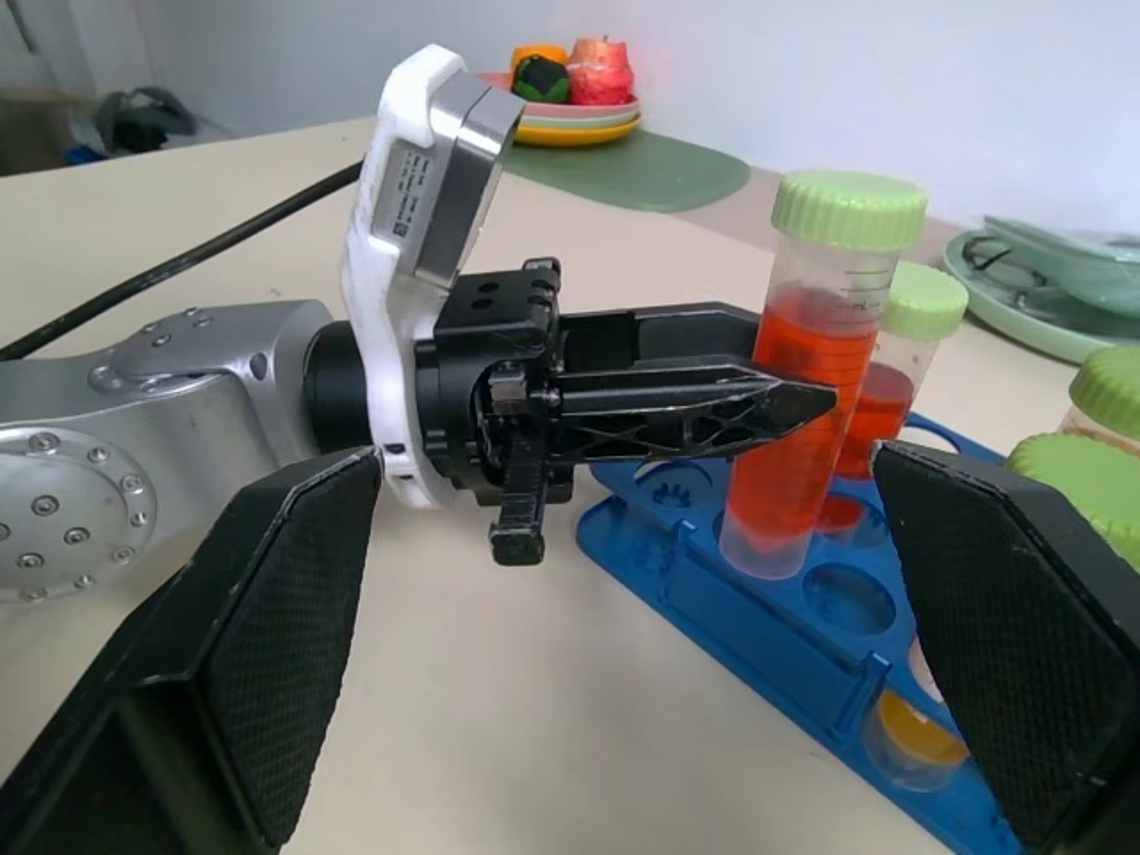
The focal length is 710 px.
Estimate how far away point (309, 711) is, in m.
0.074
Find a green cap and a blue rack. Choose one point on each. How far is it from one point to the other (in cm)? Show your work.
Green cap: at (861, 212), depth ≈ 15.4 cm
Blue rack: at (816, 640), depth ≈ 20.3 cm
Difference across the image ≈ 11.0 cm
Depth difference = 20.3 − 15.4 = 4.9 cm
Straight-line distance = √(difference across the image² + depth difference²) = √(11.0² + 4.9²) = 12.0 cm
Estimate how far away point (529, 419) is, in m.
0.172
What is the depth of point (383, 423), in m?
0.175
